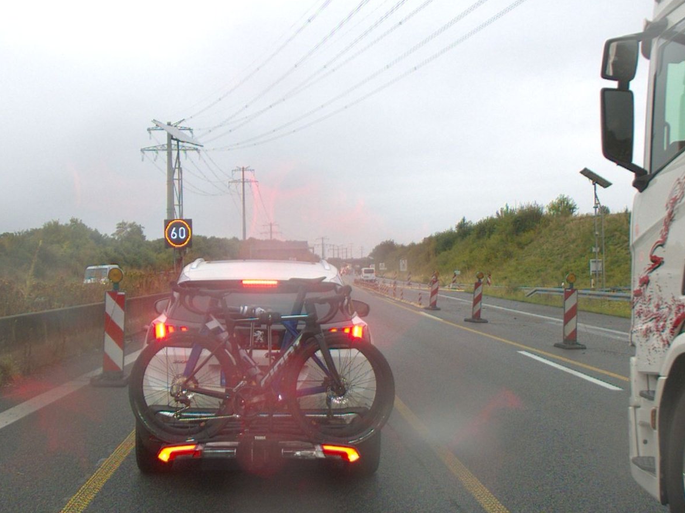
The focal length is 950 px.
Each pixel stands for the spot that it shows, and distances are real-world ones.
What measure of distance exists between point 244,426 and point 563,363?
11015mm

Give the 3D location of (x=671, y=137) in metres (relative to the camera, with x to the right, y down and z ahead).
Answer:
(1.75, -0.60, 5.16)

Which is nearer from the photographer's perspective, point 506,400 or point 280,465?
point 280,465

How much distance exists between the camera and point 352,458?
6451mm

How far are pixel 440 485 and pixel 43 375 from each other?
7.37 meters

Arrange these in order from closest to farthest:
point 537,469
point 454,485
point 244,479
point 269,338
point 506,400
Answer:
point 244,479 → point 269,338 → point 454,485 → point 537,469 → point 506,400

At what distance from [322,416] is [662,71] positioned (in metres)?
2.84

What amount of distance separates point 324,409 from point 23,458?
2.73m

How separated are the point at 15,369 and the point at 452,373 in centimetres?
631

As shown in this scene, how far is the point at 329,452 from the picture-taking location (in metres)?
5.73

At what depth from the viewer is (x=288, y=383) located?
6093 millimetres

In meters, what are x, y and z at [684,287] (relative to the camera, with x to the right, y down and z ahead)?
(1.92, 0.17, 5.46)

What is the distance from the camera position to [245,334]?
628 centimetres

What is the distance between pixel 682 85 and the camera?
528 cm

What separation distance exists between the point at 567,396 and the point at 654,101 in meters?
7.41

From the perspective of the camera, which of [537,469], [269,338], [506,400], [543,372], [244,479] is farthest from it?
[543,372]

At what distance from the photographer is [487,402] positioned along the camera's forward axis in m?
11.3

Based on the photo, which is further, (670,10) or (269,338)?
(269,338)

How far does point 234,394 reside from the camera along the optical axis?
624cm

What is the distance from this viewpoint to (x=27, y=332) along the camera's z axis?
13.6 m

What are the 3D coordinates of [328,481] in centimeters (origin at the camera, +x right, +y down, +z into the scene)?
(-8, 130, 571)

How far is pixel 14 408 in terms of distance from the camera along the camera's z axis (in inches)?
398

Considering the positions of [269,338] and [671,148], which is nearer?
[671,148]
